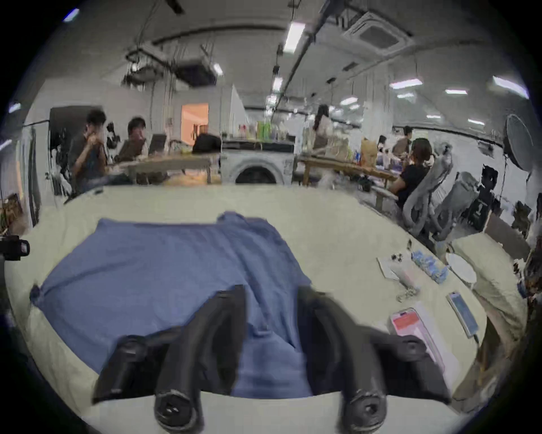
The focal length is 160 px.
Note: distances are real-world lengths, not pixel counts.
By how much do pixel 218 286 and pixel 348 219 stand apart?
1.736ft

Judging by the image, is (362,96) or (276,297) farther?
(362,96)

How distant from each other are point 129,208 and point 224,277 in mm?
590

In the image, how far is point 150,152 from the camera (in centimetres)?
112.2

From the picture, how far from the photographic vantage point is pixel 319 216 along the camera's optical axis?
0.586 metres

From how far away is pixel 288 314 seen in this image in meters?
0.223

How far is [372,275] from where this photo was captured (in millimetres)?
309

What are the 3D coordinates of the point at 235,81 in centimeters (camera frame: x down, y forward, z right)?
(-612.6, 544.8, -158.6)

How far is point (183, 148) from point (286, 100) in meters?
7.633

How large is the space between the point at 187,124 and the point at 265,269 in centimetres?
668.2

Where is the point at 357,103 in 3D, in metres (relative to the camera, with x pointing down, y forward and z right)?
(-5.073, 5.309, 3.869)

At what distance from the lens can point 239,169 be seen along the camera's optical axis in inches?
48.57

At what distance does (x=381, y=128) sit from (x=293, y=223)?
6.775 m

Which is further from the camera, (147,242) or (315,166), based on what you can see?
(315,166)

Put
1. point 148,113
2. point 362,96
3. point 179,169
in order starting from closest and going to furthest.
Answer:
1. point 179,169
2. point 148,113
3. point 362,96

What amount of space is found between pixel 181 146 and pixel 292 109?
7.665 metres

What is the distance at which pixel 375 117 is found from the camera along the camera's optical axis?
444.0 centimetres

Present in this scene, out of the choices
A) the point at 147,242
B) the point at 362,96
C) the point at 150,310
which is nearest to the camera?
the point at 150,310

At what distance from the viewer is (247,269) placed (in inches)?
11.93

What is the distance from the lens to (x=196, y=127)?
5070 millimetres

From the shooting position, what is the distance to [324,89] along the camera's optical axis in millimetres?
6309

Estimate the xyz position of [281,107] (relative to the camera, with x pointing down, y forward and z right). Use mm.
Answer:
(-5413, 6719, 497)

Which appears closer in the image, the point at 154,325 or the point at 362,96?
the point at 154,325
